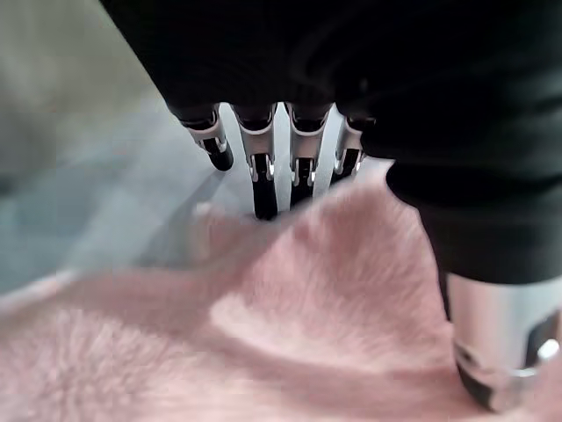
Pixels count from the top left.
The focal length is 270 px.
From the lens, the spot at (435, 300) is about 10.0 cm away.
From where the picture was taken, the spot at (475, 396) is about 9.2 cm away.
The picture puts the spot at (270, 90) at a depth of 7.9 cm.
The camera is separated from the spot at (536, 249) by 5.2 cm.
Measured from the camera, the spot at (160, 52) is 6.9 cm away.
Looking through the camera, the spot at (78, 25) is about 13.4 cm away.
The distance between the camera and the spot at (451, 299) comes out to 7.6 cm.
